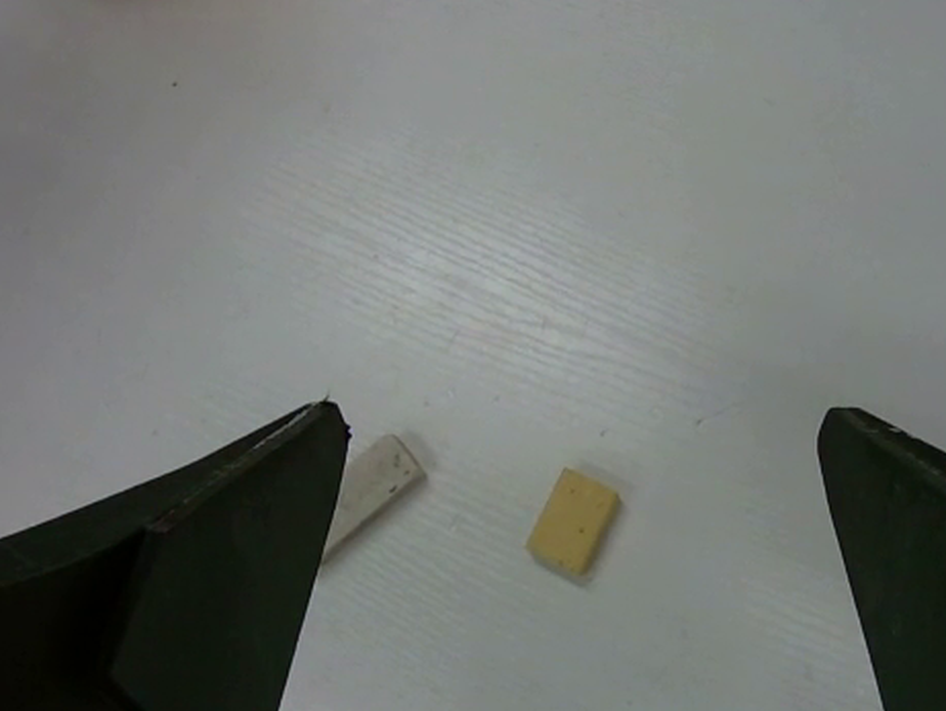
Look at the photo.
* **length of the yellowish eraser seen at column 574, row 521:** 4 centimeters.
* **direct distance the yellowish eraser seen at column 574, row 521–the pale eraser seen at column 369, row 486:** 8 centimeters.
